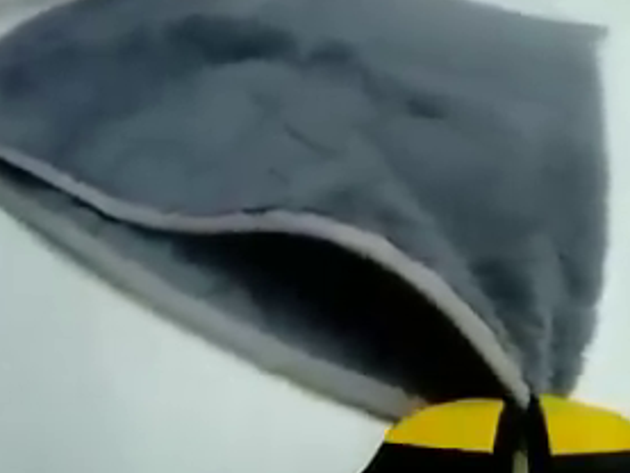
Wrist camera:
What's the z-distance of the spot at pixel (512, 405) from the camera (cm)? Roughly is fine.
approx. 10 centimeters
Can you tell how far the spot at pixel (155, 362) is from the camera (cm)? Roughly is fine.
approx. 13 centimeters
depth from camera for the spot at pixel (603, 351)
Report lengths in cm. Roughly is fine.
approx. 13 centimeters
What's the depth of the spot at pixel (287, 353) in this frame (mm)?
approx. 131 millimeters
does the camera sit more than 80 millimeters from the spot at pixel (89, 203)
yes
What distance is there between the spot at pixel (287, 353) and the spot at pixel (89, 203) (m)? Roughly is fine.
approx. 0.09 meters
